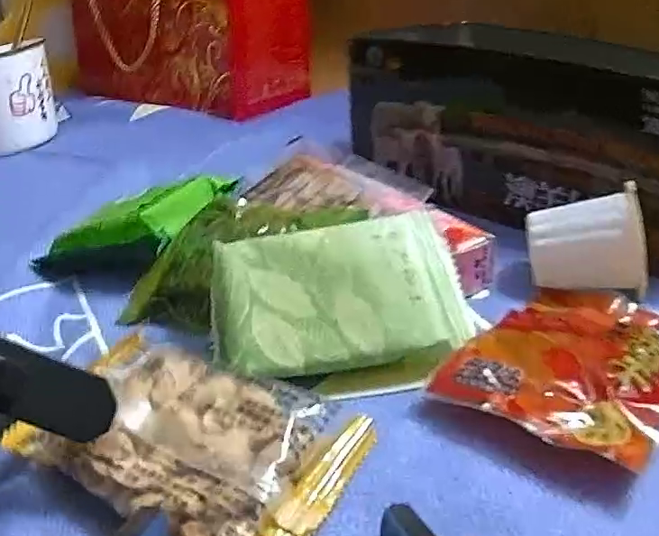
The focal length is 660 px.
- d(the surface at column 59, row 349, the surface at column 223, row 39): 32.7 centimetres
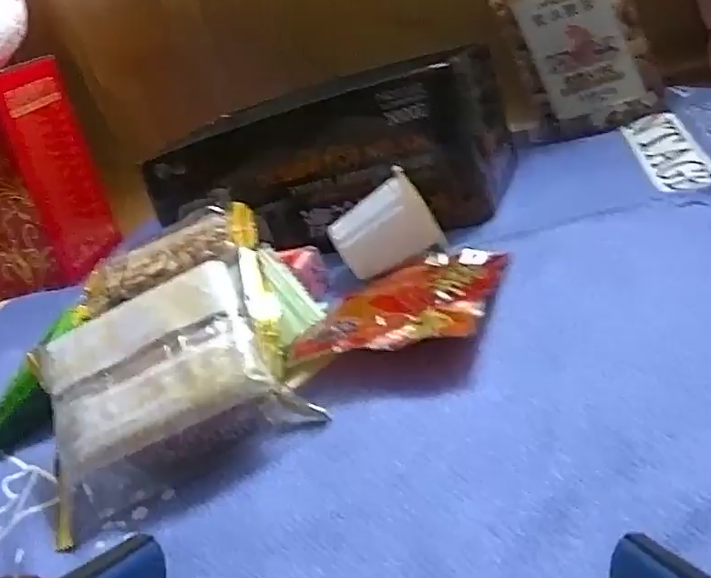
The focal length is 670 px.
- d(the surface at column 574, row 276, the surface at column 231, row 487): 15.1 centimetres
